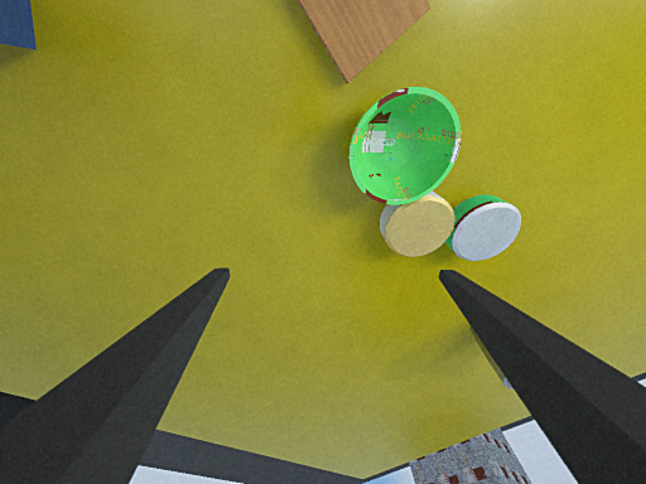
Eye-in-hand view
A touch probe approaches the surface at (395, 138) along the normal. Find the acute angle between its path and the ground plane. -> About 90 degrees
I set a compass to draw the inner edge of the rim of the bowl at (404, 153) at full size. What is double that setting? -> About 97 millimeters
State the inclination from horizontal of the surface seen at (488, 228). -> About 0 degrees
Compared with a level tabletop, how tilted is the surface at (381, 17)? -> About 0 degrees
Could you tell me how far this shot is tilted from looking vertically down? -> About 32 degrees
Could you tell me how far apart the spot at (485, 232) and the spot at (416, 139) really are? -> About 145 millimeters
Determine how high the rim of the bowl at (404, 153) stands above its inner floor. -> About 40 millimeters
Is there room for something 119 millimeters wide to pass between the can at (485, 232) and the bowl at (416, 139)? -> Nope
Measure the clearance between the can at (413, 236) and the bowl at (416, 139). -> About 6 millimeters
